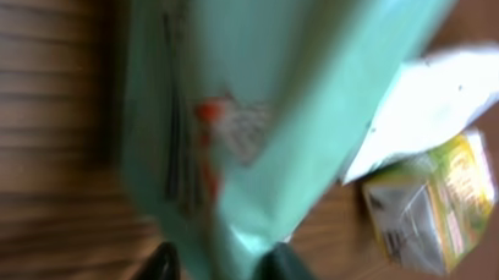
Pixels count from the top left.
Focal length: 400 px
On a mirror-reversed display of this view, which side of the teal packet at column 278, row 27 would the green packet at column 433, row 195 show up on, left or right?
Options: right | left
left
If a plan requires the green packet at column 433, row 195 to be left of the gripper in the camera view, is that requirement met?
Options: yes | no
no
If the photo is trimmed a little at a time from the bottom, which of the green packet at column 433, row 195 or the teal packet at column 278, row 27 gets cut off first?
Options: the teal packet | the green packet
the green packet
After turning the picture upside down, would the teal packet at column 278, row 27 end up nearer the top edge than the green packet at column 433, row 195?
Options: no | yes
no
